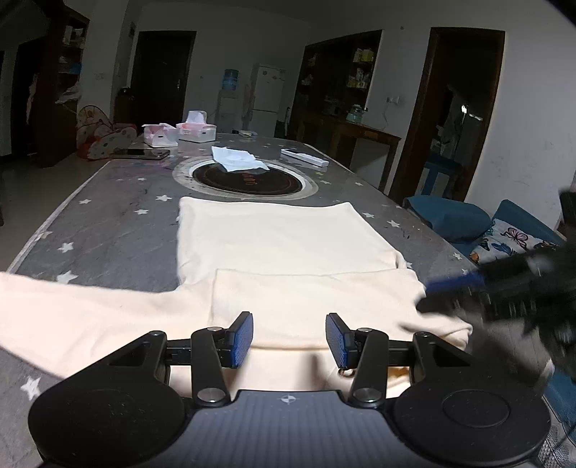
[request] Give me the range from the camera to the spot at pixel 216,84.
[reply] 3.84 m.
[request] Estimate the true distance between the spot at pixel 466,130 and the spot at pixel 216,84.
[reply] 4.09 m.
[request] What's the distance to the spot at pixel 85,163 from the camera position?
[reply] 2.38 m.
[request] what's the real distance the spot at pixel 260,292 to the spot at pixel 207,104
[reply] 4.81 m.
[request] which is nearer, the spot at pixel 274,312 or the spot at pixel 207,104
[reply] The spot at pixel 274,312.
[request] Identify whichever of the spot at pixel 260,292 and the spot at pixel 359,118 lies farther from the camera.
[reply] The spot at pixel 359,118.
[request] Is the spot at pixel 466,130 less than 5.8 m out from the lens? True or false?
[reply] True.
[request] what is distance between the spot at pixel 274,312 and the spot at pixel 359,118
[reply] 2.92 m.
